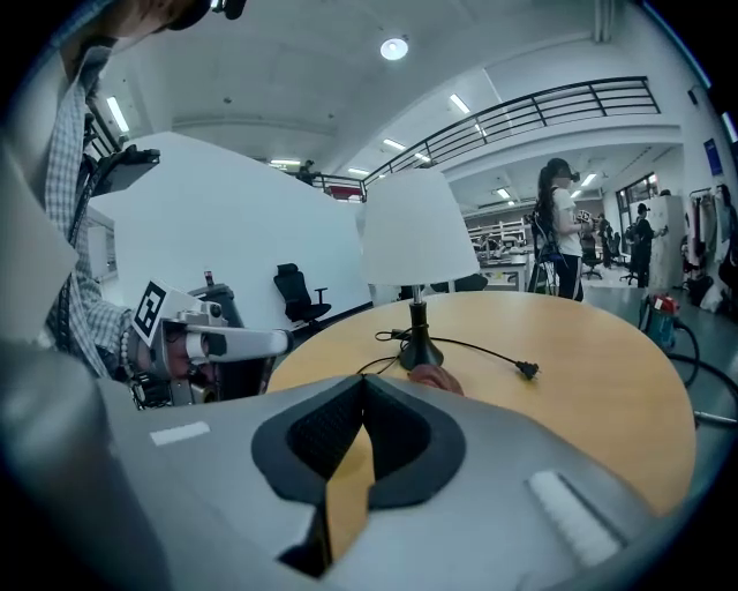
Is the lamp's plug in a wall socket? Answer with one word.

No

Tell me how far into the scene the white shade at <414, 237> sits, measured from the camera.

232 mm.

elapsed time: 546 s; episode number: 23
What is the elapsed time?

546 s

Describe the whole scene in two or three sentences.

A wide-angle view looks past a grey gripper with black fingers at a round wooden table, where a lamp with a white shade and a black base stands beside a brown crumpled item and a loose black cord. On the left, someone in a checked shirt has another gripper device with a black-and-white marker at their hand. Behind the table are a white partition, a black office chair, people wearing caps, and an upper level with a black railing.

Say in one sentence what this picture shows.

A gripper is held in front of a round wooden table with a white-shaded lamp on it, in a large workshop-like room with people in the background.

